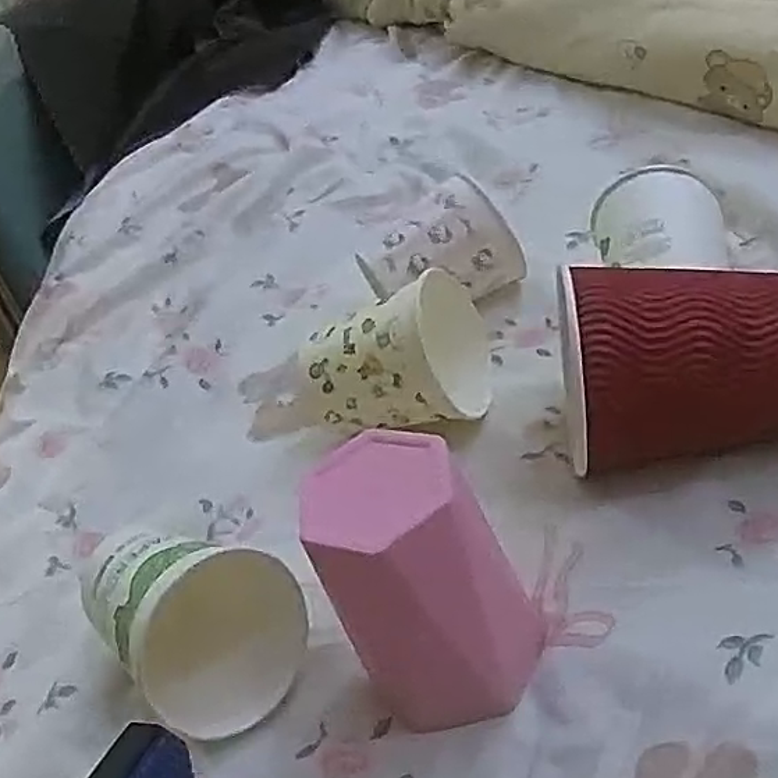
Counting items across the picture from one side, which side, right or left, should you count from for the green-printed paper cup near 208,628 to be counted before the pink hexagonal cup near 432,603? Left
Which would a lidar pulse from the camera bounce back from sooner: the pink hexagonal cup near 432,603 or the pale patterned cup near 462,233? The pink hexagonal cup
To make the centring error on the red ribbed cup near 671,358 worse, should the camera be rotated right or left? Left
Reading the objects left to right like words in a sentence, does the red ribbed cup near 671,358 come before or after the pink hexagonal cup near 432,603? After
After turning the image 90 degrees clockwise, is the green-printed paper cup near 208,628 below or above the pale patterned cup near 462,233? Above
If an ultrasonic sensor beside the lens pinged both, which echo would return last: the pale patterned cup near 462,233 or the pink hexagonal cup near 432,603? The pale patterned cup
